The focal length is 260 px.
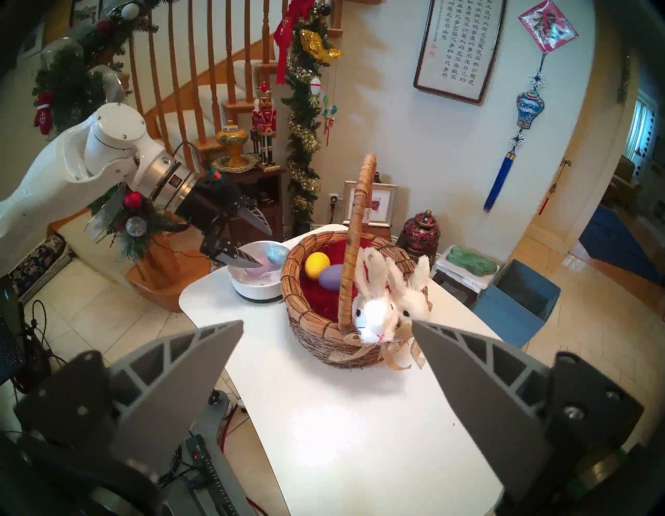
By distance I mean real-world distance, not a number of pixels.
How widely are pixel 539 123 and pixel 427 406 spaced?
1366mm

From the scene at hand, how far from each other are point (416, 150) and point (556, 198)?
169.2 centimetres

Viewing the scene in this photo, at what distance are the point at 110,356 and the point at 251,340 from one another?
128.5cm

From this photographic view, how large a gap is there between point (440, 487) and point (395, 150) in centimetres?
153.2

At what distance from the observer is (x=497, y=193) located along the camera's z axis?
1.276m

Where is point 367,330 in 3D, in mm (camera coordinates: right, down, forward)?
(43, 82, 274)

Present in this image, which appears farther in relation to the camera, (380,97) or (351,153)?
(351,153)

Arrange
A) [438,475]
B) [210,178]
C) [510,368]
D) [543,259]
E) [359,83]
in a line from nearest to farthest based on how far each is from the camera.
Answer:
[510,368]
[438,475]
[210,178]
[359,83]
[543,259]

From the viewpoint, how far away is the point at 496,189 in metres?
1.270

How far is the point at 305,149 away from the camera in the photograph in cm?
124.9

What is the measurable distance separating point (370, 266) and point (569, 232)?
287.0cm

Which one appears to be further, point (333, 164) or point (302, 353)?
point (333, 164)

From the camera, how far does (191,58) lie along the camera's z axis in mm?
1009

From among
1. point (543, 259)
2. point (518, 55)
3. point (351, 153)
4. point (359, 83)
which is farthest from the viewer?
point (543, 259)

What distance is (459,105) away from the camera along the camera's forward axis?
3.900ft

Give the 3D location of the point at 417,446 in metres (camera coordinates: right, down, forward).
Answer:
(0.122, 0.259, 0.309)

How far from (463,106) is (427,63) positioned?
0.283 metres

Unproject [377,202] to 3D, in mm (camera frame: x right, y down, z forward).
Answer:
(303, -329, 1538)

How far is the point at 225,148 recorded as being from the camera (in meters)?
1.154

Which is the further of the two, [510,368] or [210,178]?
[210,178]

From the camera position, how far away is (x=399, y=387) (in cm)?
37.5

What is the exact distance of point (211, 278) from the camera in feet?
1.716

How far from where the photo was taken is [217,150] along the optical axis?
124.6cm
